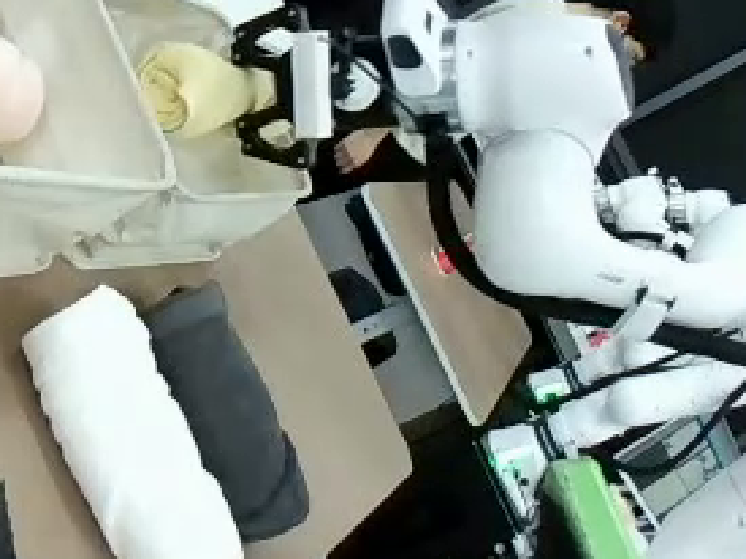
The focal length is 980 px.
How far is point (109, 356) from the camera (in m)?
0.632
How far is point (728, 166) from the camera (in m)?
3.963
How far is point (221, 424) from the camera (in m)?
0.742
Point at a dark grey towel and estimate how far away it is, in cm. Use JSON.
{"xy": [207, 370], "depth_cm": 75.4}
